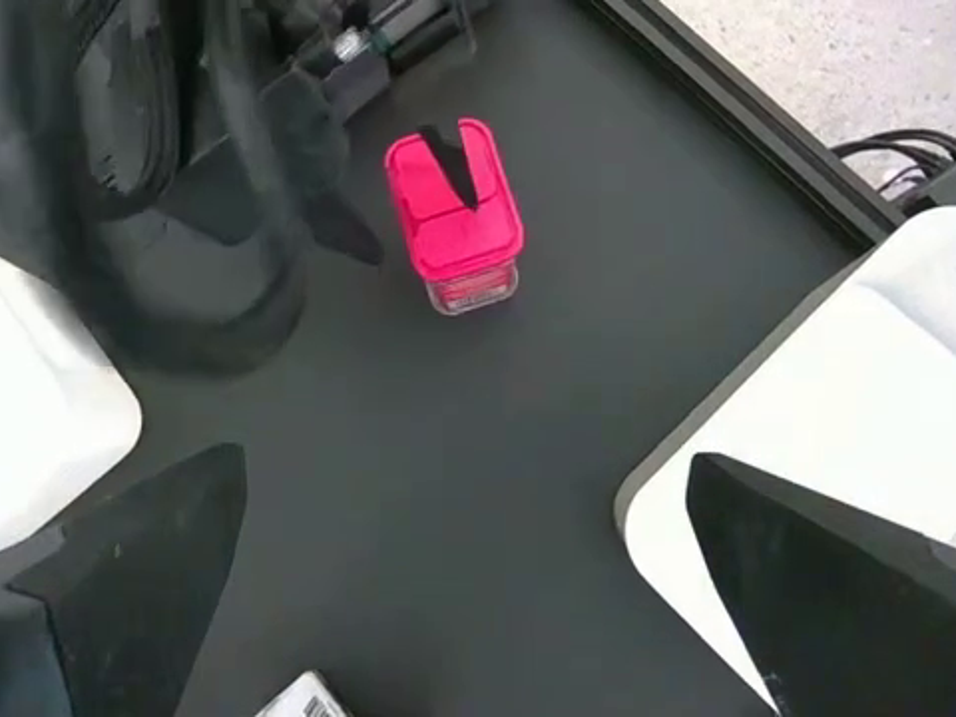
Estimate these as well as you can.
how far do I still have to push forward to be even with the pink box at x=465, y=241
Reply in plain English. For the fingertips to be even with the pink box, the arm must advance 182 mm.
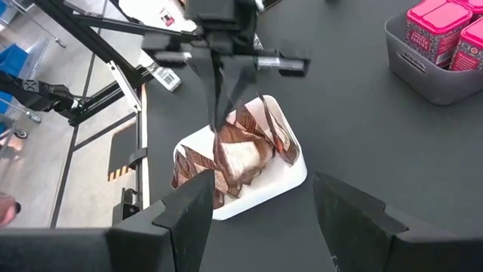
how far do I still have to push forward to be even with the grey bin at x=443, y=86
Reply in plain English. For the fingertips to be even with the grey bin, the arm must advance 220 mm.
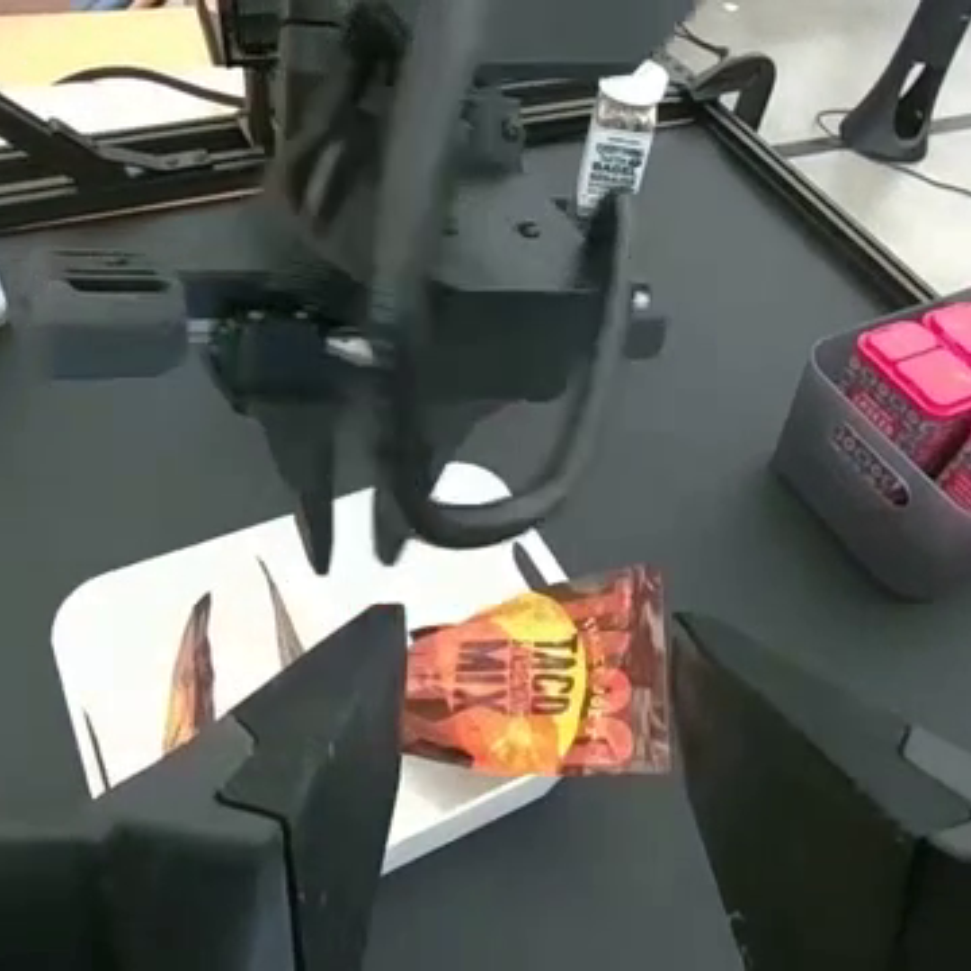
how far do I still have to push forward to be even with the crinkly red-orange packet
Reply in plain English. For the fingertips to be even with the crinkly red-orange packet, the arm must advance 204 mm.
